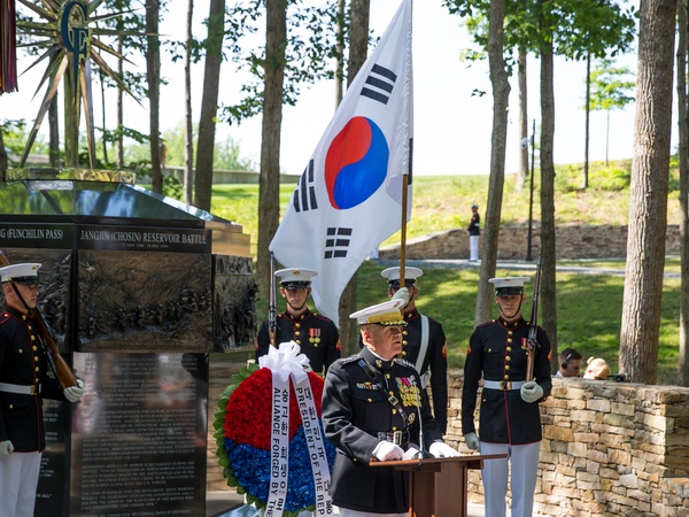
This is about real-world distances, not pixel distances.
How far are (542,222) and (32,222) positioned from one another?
1100cm

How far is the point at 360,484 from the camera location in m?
5.88

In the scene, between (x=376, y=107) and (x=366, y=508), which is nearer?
(x=366, y=508)

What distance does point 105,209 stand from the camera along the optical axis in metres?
8.05

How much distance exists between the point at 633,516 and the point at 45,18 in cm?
673

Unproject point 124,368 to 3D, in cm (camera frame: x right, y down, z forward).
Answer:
(-160, 80, 792)

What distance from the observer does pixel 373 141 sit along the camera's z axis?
7930mm

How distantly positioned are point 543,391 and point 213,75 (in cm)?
1511

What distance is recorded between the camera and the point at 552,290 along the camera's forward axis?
18.1 meters

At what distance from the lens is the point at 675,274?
29.3 metres

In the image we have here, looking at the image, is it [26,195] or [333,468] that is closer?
[333,468]

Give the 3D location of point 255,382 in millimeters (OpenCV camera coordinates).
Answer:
(-567, 786, 6969)

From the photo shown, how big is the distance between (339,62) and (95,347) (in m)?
20.1

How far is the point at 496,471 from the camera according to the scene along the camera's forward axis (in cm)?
840

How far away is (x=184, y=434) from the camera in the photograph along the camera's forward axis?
8.12 m

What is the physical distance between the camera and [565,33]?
17778 millimetres

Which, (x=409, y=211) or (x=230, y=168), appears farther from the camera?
(x=230, y=168)

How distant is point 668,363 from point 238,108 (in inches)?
409

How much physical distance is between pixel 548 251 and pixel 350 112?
410 inches

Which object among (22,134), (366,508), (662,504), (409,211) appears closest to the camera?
(366,508)

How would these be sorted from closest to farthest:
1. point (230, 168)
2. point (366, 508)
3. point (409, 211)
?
point (366, 508) < point (409, 211) < point (230, 168)

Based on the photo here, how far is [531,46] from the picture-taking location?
60.6ft

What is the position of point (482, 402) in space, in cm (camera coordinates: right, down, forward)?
(106, 111, 848)
